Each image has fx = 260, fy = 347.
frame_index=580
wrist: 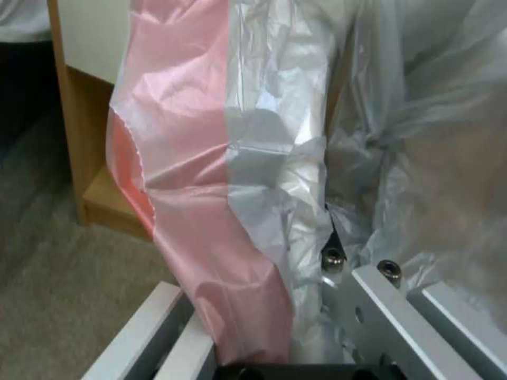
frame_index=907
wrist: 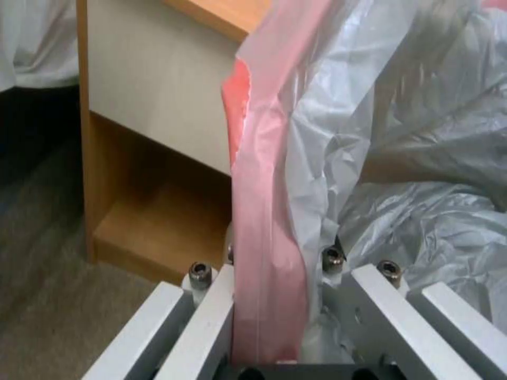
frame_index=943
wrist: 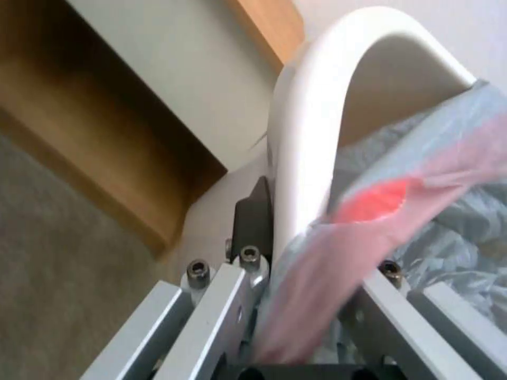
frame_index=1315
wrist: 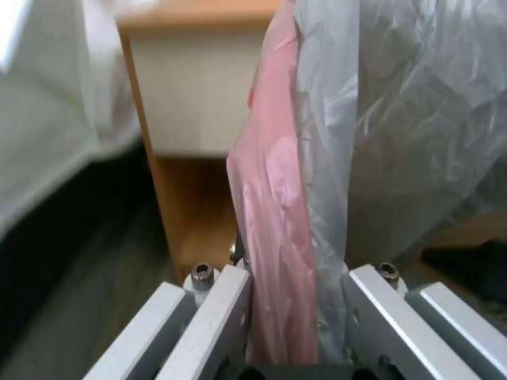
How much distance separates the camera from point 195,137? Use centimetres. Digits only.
41.9
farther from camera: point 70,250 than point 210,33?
yes
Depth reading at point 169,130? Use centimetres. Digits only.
42.1
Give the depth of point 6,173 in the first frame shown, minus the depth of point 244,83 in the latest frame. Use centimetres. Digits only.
16.6
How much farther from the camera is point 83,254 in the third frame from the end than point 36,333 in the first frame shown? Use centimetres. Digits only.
11.4
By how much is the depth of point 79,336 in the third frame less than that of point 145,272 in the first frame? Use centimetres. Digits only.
8.8
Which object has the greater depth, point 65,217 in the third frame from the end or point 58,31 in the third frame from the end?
point 65,217 in the third frame from the end
